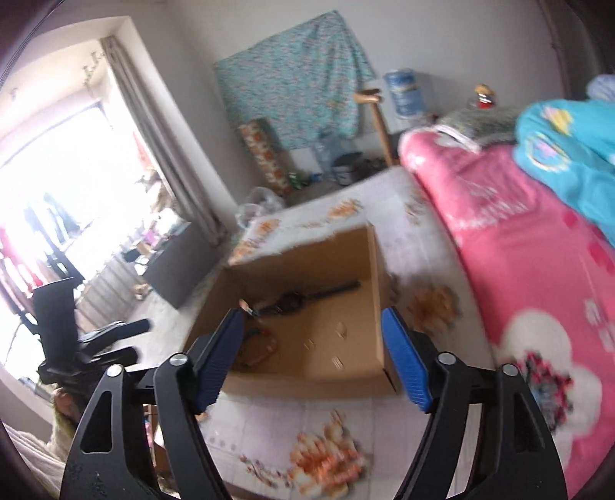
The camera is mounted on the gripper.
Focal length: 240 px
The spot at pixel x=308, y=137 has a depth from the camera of 1.930 m.
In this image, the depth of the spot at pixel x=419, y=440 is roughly 0.181 m.
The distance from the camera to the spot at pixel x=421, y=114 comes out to 1.465 m.
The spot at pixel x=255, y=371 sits 0.355 m from the camera.
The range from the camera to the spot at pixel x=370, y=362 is 0.292 m.
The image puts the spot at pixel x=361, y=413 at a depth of 0.242 m.
